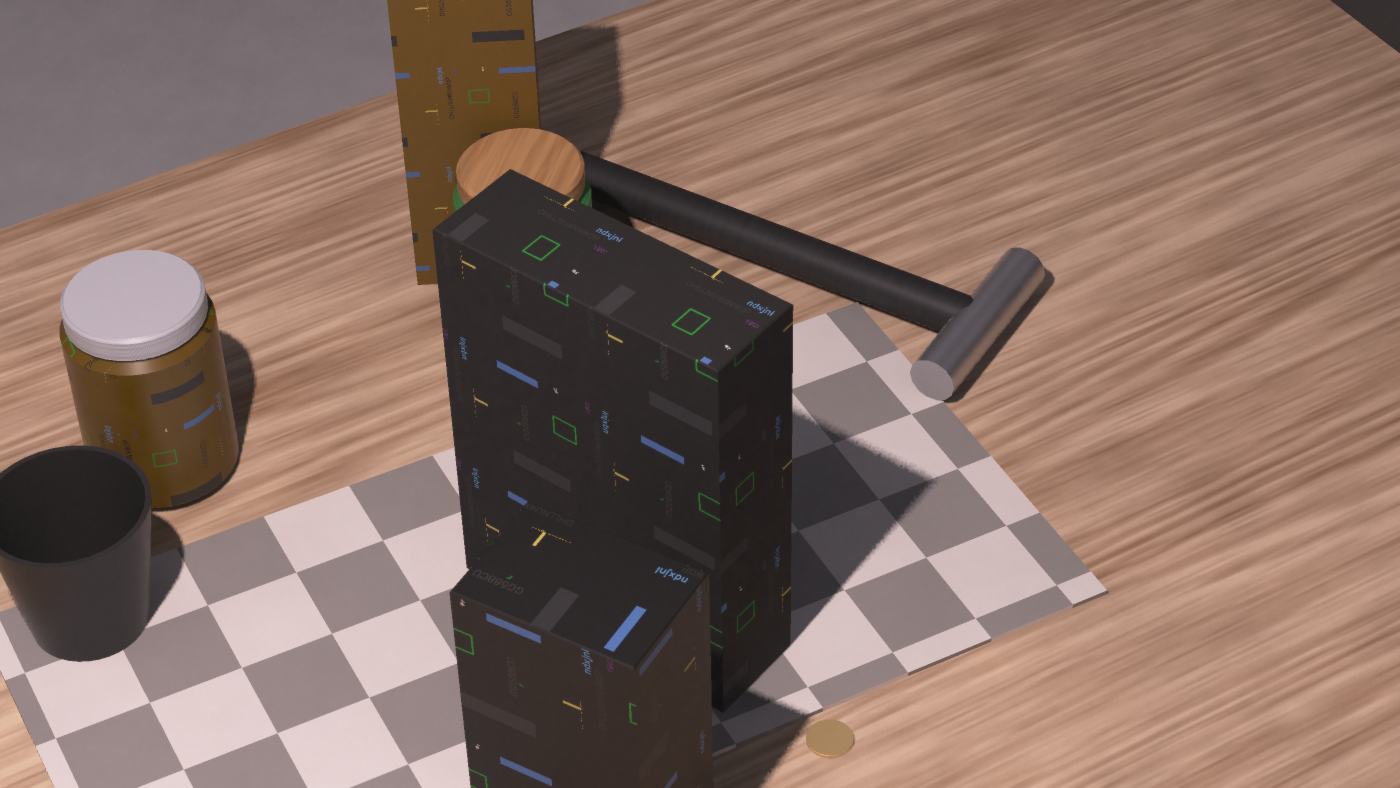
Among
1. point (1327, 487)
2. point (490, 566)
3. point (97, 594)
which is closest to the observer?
point (490, 566)

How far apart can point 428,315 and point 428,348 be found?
0.028 metres

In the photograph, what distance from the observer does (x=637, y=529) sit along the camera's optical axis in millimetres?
1377

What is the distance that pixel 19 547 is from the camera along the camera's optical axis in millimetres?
1456

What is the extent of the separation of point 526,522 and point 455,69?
36.5 cm

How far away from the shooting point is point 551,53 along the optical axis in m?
1.829

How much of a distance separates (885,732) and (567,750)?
197 mm

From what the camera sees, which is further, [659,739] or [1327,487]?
[1327,487]

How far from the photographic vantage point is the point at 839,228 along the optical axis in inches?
66.84

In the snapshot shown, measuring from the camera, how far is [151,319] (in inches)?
57.67

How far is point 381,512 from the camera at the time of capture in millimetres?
1528

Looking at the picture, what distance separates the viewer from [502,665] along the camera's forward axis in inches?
50.07

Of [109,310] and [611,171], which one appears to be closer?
[109,310]

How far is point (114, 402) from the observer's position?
4.850 feet

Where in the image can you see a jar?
(150, 371)

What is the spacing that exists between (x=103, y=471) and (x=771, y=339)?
371mm

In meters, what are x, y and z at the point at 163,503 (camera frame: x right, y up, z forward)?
(-0.282, -0.057, 1.526)

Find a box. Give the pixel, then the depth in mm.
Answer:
(623, 401), 1325 mm

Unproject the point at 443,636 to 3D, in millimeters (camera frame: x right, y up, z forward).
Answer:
(-129, -122, 1462)
